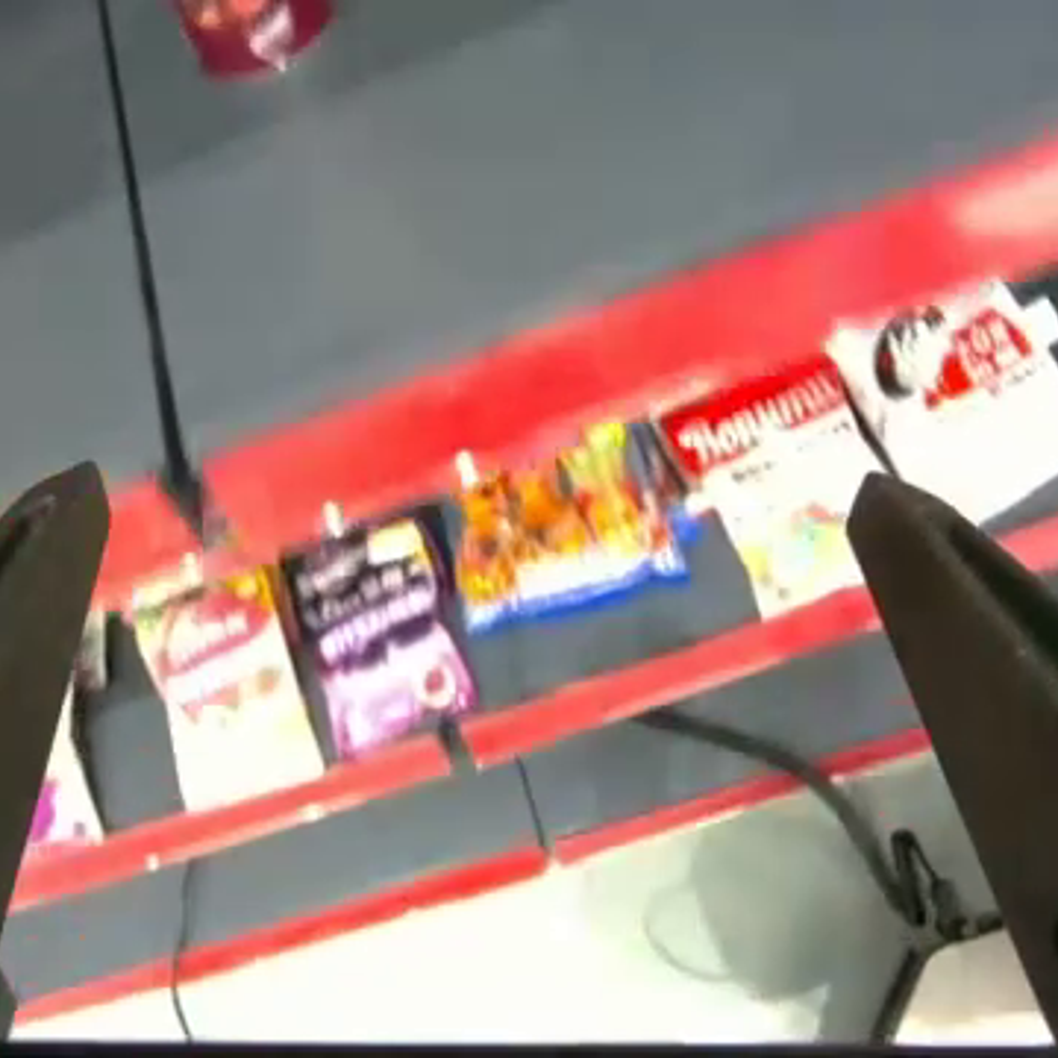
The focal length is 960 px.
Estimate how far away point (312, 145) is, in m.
0.378
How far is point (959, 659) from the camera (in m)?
0.103
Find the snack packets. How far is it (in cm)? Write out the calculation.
Location: (354, 636)
Edges: (317, 656), (440, 617)
Size in the image = sqrt((440 - 317)^2 + (656 - 617)^2) = 129 px
Actual size ≈ 9.8 cm
Distance from the camera = focal length * actual size / size in the image = 960 * 9.8 / 129 = 72.9 cm
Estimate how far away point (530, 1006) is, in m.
1.053
